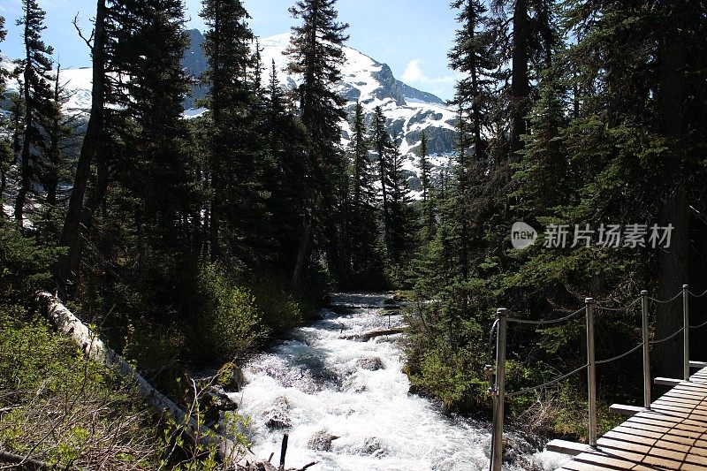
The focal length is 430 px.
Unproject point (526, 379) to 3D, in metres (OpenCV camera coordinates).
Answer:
(4.01, 3.34, 9.98)

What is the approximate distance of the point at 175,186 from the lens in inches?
598

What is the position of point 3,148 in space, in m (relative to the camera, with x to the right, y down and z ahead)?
(-9.94, -2.46, 12.20)

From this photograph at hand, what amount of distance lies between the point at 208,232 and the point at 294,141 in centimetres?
612

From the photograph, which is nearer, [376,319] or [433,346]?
[433,346]

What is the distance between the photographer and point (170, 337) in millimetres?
10711

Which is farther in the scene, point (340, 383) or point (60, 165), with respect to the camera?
point (60, 165)

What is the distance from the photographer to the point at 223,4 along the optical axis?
18422 mm

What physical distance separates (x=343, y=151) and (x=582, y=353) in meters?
18.0

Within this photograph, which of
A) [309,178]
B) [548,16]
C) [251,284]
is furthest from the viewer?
[309,178]

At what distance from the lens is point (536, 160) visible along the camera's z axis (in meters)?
10.8

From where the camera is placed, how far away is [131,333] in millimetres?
9969

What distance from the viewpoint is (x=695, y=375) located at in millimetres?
7301

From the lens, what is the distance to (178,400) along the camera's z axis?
7.88 meters

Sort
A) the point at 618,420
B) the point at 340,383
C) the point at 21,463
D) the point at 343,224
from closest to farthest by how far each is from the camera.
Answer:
the point at 21,463 < the point at 618,420 < the point at 340,383 < the point at 343,224

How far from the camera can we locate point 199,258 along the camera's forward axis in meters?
14.6

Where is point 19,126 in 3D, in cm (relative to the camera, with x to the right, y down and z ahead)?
(-1719, -558, 2209)

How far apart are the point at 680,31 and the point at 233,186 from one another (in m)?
14.6

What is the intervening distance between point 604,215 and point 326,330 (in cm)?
1055

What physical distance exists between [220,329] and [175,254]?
2834mm

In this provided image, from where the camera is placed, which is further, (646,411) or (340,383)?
(340,383)

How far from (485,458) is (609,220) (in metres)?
5.33

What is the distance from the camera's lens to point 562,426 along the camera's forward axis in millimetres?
8180
